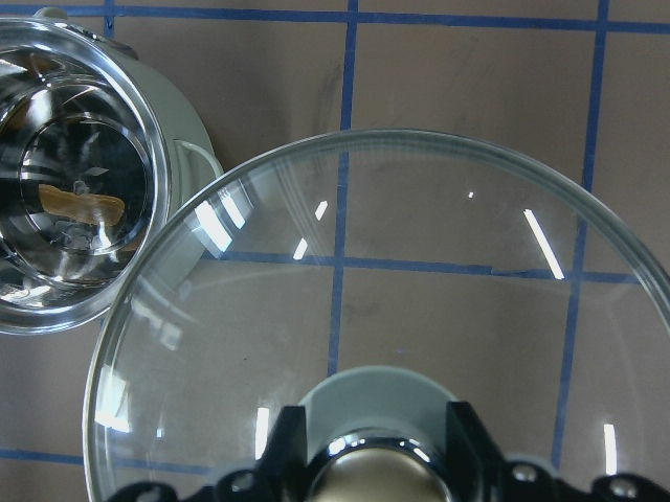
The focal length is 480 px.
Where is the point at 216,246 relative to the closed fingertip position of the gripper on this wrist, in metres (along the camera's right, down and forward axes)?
(-0.067, -0.061, 0.056)

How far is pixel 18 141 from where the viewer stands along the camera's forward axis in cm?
45.0

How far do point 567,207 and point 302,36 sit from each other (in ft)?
1.201

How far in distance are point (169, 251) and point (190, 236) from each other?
1.0 centimetres

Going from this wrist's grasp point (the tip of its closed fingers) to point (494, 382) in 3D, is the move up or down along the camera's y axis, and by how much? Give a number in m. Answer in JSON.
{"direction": "down", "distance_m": 0.078}

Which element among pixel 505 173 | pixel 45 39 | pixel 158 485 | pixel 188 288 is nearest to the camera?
pixel 158 485

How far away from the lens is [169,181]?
35.9cm

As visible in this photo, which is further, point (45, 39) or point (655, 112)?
point (655, 112)

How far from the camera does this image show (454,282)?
481 millimetres

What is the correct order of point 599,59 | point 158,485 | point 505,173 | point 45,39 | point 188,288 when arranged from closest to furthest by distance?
point 158,485
point 505,173
point 188,288
point 45,39
point 599,59

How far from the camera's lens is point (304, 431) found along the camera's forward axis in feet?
0.475

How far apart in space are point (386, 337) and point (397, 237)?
10.3 cm

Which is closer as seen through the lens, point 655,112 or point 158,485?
point 158,485

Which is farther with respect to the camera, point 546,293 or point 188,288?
point 546,293

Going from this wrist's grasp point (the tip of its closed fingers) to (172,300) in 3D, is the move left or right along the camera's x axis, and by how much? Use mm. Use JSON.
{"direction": "left", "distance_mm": 86}

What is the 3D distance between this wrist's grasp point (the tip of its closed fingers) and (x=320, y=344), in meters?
0.244

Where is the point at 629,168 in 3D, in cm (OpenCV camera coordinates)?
(27.8, -7.6, 46.5)

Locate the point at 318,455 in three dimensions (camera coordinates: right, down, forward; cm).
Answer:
(-0.6, 5.8, 13.6)

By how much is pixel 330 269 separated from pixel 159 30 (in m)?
0.290

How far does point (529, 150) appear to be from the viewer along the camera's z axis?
1.540 feet

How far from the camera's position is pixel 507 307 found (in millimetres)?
485

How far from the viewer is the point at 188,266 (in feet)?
0.698

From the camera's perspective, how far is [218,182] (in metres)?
0.200

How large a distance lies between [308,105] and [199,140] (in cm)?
11.8

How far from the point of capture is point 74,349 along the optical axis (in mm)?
517

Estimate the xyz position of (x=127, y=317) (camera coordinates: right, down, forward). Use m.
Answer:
(-0.089, 0.029, 0.201)
